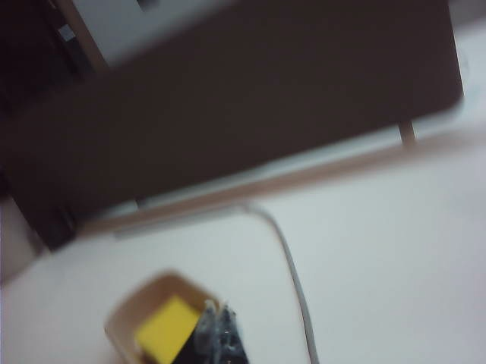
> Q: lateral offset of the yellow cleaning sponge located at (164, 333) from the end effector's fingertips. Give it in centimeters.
Best guess: 9.3 centimeters left.
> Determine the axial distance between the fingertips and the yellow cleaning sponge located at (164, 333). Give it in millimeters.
The yellow cleaning sponge located at (164, 333): 192 millimeters.
